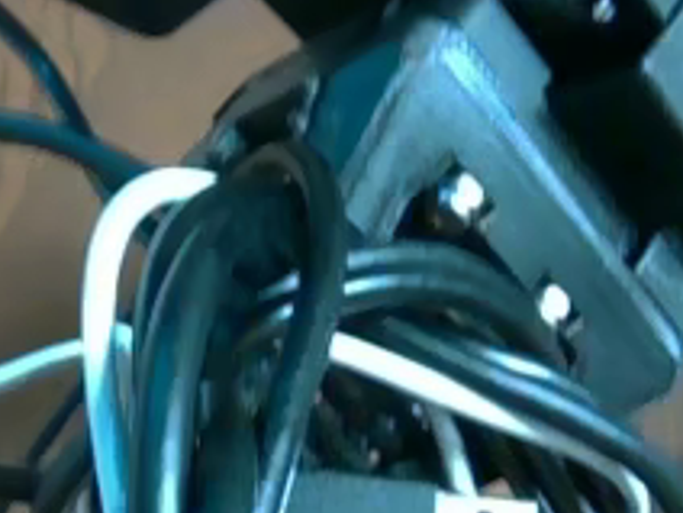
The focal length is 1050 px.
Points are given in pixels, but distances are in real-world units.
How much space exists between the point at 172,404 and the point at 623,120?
0.285 ft

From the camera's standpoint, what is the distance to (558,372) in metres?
0.141

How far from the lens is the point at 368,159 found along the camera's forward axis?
140 millimetres

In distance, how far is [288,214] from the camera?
0.115 meters

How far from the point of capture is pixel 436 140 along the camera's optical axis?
0.469 ft

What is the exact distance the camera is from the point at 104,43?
2.145 feet

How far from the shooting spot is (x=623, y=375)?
15.8 cm

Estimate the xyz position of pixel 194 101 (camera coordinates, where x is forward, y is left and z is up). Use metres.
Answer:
(0.629, 0.089, 0.091)

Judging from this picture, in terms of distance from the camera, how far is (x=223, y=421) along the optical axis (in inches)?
3.71

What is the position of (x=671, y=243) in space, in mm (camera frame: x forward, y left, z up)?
(163, -48, 1)

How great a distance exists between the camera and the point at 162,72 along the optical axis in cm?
64.4

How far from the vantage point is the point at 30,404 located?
1.463ft

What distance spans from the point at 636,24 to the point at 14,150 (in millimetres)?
468

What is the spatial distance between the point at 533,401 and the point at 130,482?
0.063 m

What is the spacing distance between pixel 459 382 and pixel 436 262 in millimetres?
15

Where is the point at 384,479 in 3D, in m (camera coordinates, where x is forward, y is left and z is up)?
(0.137, -0.005, -0.029)

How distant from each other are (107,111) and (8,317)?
0.171 meters
